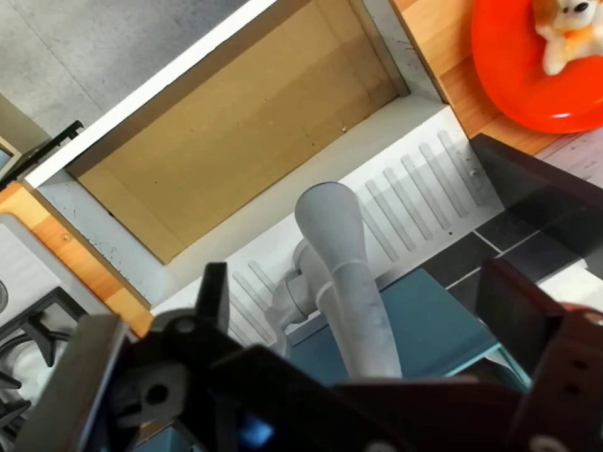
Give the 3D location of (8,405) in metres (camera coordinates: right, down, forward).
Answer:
(-0.271, 0.166, 0.413)

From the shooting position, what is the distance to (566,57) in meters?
0.354

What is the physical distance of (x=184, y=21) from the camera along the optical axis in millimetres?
827

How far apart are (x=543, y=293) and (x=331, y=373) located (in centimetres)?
21.7

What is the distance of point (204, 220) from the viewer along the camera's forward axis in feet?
1.619

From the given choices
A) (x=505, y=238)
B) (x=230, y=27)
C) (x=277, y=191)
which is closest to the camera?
(x=230, y=27)

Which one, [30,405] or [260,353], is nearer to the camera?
[260,353]

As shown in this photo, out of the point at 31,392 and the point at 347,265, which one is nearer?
the point at 347,265

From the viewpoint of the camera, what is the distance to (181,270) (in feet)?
1.497

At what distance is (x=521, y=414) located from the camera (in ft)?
0.253

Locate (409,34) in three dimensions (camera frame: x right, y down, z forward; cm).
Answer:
(8.5, -15.1, 37.0)

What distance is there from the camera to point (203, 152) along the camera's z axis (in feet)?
1.526

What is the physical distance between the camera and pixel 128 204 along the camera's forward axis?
1.541ft

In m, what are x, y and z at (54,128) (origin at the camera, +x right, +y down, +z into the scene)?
(-0.474, -0.188, 0.864)

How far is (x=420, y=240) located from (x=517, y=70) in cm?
15.9

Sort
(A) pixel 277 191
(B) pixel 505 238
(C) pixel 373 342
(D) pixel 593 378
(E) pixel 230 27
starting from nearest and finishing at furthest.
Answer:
(D) pixel 593 378 → (C) pixel 373 342 → (E) pixel 230 27 → (B) pixel 505 238 → (A) pixel 277 191

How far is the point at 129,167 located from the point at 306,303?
0.764 feet

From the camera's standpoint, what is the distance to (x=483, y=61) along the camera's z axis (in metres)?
0.362

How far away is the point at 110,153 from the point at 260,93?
15.9 centimetres

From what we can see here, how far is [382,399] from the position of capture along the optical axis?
0.297 ft

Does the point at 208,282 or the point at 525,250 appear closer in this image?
the point at 208,282

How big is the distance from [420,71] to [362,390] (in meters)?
0.359

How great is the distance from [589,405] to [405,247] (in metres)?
0.354
